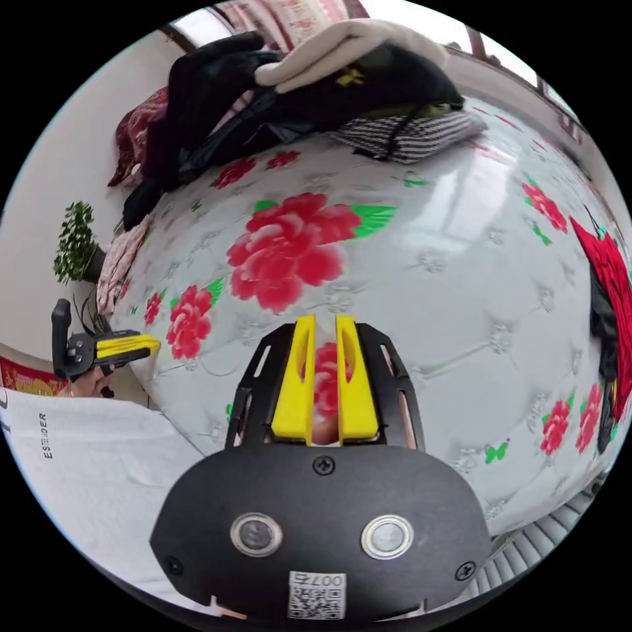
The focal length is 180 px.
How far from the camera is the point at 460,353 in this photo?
14.6 centimetres

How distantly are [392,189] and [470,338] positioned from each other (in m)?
0.220

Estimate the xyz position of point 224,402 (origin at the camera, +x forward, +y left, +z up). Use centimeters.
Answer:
(20.0, 11.5, -9.9)

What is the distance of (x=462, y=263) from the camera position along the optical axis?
16.3 cm

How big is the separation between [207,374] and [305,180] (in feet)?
1.124

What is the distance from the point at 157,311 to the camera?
0.301 m

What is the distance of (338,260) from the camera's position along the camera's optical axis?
0.205 metres

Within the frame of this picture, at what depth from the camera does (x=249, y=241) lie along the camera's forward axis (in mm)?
258

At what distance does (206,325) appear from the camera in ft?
0.794

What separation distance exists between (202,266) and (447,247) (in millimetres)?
370

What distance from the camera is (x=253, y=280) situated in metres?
0.234

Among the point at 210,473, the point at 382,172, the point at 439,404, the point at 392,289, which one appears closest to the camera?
the point at 210,473

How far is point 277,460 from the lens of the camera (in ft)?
0.146

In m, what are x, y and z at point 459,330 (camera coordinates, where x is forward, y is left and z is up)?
(0.151, -0.141, -0.008)

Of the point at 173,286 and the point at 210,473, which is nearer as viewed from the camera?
the point at 210,473

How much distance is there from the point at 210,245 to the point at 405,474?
383 mm

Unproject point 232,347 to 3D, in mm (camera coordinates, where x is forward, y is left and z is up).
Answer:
(218, 106, -32)

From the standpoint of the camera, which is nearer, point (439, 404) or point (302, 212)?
point (439, 404)

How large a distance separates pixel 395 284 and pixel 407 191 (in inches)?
6.05

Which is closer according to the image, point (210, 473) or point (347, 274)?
point (210, 473)

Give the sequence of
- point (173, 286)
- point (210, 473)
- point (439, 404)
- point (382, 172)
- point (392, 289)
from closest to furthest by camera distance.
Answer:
point (210, 473) → point (439, 404) → point (392, 289) → point (382, 172) → point (173, 286)

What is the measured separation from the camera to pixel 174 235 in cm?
36.4
